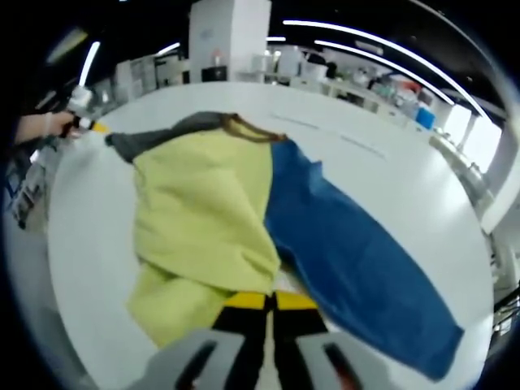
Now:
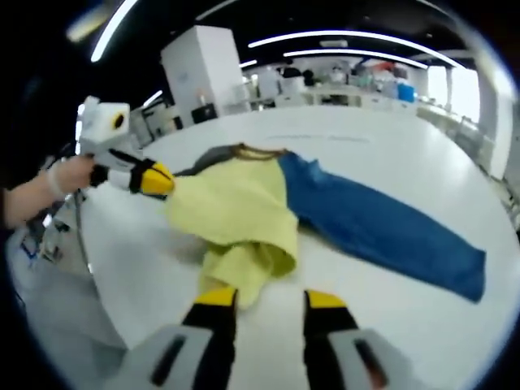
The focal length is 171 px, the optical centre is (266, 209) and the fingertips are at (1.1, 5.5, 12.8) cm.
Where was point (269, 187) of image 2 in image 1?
[249, 178]
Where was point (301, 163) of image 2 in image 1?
[301, 160]
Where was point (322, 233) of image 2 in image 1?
[302, 276]
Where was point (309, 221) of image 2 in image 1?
[289, 254]
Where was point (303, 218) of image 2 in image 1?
[281, 246]
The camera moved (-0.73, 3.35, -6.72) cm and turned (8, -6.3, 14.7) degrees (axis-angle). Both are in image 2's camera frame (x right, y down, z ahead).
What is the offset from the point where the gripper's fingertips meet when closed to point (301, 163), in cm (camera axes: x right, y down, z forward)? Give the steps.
Match in image 1: (301, 160)
Lens distortion: small
With the camera's turn undone = (301, 160) rotated by (-8, 6.3, -14.7) degrees = (309, 174)
Parallax in y = 174 - 163 = 11 px
Pixels from centre = 174 - 209 = -35 px
Depth = (focal length · move down - pixels from centre · move ahead) / parallax = (171 · 3.35 - (-35) · (-6.72)) / 11 = (572.85 - 235.2) / 11 = 337.65 / 11 = 30.7 cm
Right of the camera ≈ 6.5 cm
Down from the camera ≈ -8.6 cm
From the fingertips = (right, down, depth) - fingertips = (6.5, -8.6, 30.7) - (1.1, 5.5, 12.8) = (5.4, -14.1, 17.9) cm
Between the fingers? no
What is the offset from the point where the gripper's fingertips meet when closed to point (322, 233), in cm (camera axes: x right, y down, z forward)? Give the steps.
Match in image 1: (302, 276)
Lens distortion: small
With the camera's turn undone = (302, 276) rotated by (-8, 6.3, -14.7) degrees = (346, 293)
Parallax in y = 293 - 233 = 60 px
Pixels from centre = 293 - 209 = 84 px
Depth = (focal length · move down - pixels from centre · move ahead) / parallax = (171 · 3.35 - 84 · (-6.72)) / 60 = (572.85 - (-564.48)) / 60 = 1137.33 / 60 = 19.0 cm
Right of the camera ≈ 6.5 cm
Down from the camera ≈ 2.7 cm
From the fingertips = (right, down, depth) - fingertips = (6.5, 2.7, 19.0) - (1.1, 5.5, 12.8) = (5.4, -2.8, 6.2) cm
Between the fingers? no
